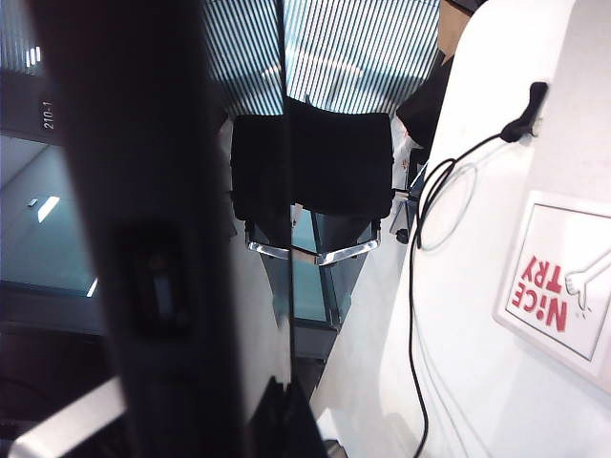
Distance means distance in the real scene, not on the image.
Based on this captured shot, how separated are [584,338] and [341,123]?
4.768ft

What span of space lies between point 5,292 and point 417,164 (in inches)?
108.09

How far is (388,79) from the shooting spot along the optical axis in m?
2.100

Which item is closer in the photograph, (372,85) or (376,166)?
(376,166)

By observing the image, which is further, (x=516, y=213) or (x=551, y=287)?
(x=516, y=213)

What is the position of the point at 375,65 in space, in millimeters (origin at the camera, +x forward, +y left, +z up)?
(2072, -307, 772)

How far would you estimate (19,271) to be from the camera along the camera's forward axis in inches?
115.47

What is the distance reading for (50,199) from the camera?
10.392ft

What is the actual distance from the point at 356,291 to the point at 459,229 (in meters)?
2.136

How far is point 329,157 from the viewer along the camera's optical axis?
1.543 metres

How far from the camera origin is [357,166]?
1560 mm

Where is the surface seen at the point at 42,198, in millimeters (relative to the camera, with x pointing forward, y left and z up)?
(3157, 1943, 208)

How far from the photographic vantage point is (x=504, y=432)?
12.22 inches

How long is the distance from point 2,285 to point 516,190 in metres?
3.380

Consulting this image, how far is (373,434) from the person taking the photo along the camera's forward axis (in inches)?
20.82

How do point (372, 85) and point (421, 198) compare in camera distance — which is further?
point (372, 85)

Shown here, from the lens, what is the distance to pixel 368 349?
217.4 cm

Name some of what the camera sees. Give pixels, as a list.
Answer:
- phone [171,239]
